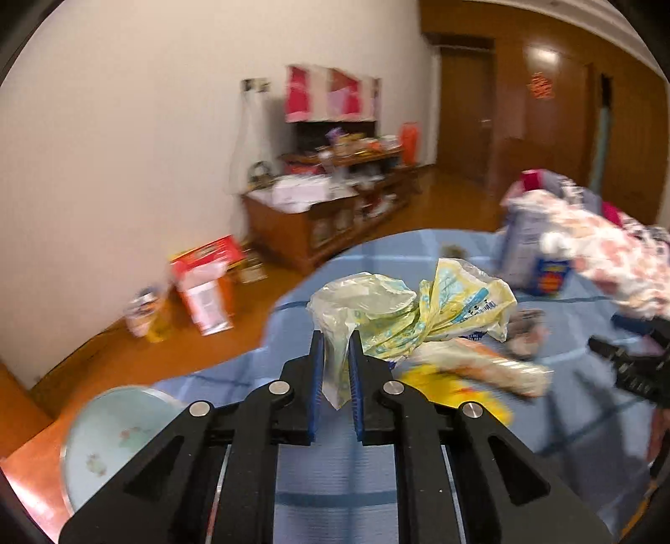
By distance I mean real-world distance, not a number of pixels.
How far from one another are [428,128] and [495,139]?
1.109 metres

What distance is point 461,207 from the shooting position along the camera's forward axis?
7.792 ft

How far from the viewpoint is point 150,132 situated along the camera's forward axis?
0.820 metres

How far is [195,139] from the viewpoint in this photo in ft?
3.358

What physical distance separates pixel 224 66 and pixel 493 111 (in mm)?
3047

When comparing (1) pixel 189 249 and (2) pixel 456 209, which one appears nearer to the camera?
(1) pixel 189 249

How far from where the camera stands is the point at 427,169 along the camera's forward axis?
146.01 inches

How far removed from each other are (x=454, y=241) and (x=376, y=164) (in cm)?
151.9

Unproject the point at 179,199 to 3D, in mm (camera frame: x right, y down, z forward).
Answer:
(-782, -379, 1091)

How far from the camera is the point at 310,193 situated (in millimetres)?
1128

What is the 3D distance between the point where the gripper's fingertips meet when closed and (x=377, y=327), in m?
0.023

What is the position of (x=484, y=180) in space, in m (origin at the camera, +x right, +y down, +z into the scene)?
(2.104, -1.329, 3.053)

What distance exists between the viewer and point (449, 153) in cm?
341.9

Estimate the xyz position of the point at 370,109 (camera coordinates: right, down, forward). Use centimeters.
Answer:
(27.2, -129.1, 170.9)

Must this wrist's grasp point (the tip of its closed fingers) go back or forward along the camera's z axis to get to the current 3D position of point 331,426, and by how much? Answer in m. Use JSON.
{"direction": "forward", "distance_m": 0.052}

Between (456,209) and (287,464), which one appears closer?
(287,464)

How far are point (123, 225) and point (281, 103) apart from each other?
1.144 m

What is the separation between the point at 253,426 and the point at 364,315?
80 mm

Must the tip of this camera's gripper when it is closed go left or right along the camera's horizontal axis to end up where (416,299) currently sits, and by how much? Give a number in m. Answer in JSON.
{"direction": "right", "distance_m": 0.046}

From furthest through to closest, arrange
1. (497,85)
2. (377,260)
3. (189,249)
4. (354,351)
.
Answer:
(497,85), (189,249), (377,260), (354,351)

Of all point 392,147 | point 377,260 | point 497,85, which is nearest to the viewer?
point 377,260

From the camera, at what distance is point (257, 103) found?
119.7cm

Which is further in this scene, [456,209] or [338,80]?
[456,209]

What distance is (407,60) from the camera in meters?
2.168

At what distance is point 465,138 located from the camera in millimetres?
3089

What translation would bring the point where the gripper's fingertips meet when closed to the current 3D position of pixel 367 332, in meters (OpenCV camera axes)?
(0.016, -0.005, -0.002)

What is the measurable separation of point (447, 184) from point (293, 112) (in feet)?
8.414
